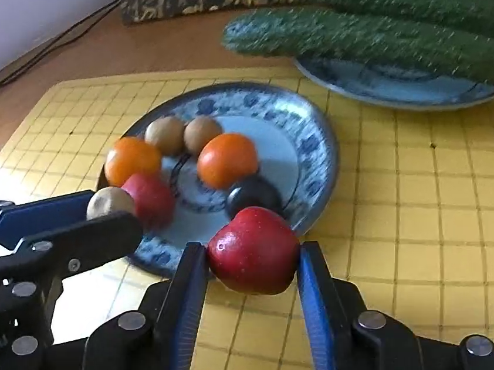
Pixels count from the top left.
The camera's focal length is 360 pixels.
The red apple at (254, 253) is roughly 3 centimeters across.
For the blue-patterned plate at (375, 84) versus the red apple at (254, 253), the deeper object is the blue-patterned plate.
